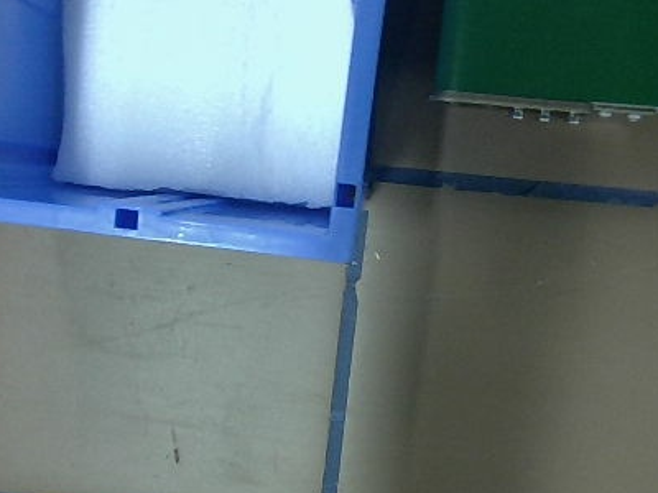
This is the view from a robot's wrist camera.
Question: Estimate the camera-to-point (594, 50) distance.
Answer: 15.3 inches

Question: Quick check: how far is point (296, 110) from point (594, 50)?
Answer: 6.4 inches

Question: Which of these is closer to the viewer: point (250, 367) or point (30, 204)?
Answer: point (30, 204)

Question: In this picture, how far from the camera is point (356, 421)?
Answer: 18.8 inches

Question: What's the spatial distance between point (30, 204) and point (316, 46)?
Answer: 7.2 inches

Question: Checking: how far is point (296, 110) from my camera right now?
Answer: 17.3 inches

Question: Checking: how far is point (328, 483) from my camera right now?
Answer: 19.0 inches

